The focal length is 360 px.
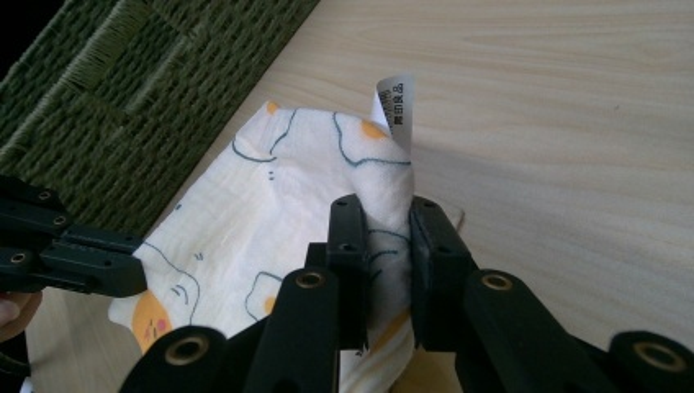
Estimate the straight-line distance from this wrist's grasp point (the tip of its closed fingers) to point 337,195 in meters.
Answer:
0.016

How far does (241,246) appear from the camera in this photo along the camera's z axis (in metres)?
0.147

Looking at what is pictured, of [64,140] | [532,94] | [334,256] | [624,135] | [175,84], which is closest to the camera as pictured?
[334,256]

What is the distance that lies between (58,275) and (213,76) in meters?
0.219

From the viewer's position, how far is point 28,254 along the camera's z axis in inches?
6.19

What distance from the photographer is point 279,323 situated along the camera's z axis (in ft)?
0.184

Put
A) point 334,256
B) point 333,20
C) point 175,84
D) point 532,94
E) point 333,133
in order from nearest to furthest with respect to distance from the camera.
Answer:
point 334,256, point 333,133, point 532,94, point 175,84, point 333,20

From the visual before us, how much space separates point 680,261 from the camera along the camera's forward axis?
0.430ft

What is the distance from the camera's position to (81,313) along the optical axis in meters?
0.339

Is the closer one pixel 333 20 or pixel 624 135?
pixel 624 135

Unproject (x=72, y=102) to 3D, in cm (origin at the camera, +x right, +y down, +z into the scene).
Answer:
(-20.5, -7.0, 26.4)

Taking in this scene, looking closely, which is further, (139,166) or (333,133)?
(139,166)

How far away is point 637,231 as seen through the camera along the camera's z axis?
5.57 inches

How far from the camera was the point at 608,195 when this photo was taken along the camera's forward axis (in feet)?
0.499

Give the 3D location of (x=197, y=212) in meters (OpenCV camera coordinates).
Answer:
(-0.070, 0.007, 0.166)

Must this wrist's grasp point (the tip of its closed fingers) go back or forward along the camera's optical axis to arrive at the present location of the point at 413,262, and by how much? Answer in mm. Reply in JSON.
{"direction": "back", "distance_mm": 25}

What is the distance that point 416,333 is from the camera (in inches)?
3.23

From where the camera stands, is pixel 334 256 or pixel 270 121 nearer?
pixel 334 256

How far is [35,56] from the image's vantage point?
0.425 metres

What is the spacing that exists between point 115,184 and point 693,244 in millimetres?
370

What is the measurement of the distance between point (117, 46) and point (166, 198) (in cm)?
13.4

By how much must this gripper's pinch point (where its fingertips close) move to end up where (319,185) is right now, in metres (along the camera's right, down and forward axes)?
(-0.018, -0.010, 0.017)

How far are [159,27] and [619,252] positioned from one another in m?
0.341

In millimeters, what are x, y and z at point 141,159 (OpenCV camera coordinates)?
(-179, -32, 310)

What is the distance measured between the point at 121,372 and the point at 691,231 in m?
0.352

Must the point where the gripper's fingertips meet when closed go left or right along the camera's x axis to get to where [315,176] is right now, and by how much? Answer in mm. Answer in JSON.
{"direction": "left", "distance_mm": 21}

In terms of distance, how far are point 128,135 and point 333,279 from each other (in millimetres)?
298
